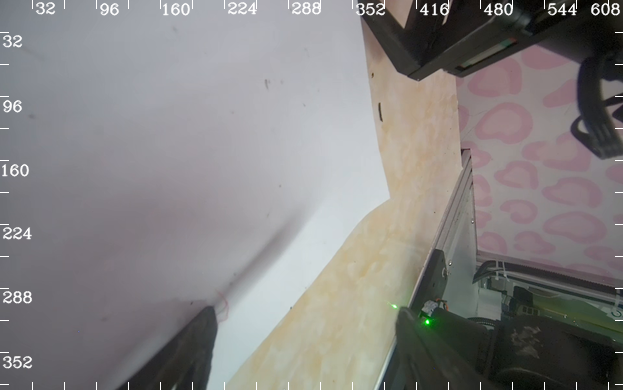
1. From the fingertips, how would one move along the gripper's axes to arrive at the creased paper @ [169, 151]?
Left: 4.4 centimeters, up: 6.7 centimeters, forward: 1.0 centimeters
